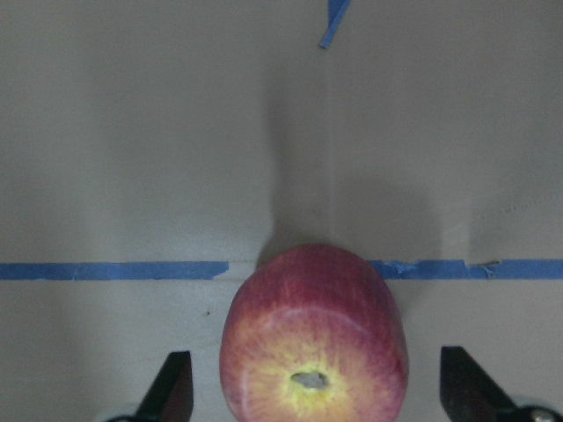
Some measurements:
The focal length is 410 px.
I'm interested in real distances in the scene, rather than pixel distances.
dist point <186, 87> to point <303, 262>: 90 mm
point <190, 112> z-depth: 179 mm
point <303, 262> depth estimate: 159 mm
